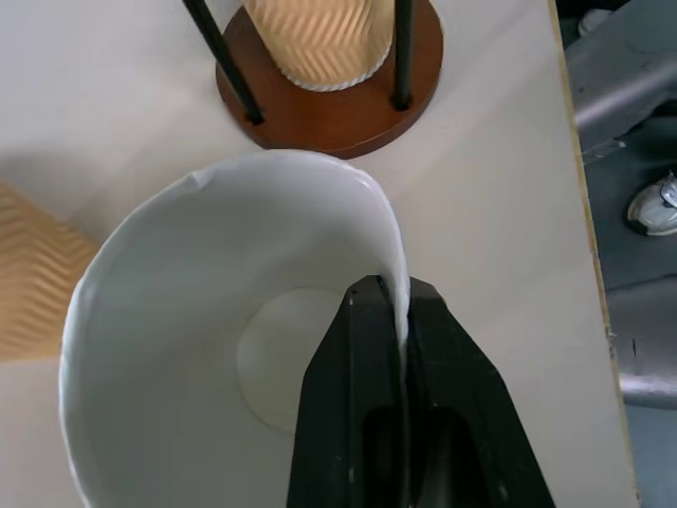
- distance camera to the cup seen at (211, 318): 118 millimetres
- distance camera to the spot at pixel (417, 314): 71 millimetres
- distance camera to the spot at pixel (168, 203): 80 millimetres
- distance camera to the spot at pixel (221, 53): 156 millimetres
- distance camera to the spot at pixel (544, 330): 162 millimetres
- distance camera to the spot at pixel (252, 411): 130 millimetres
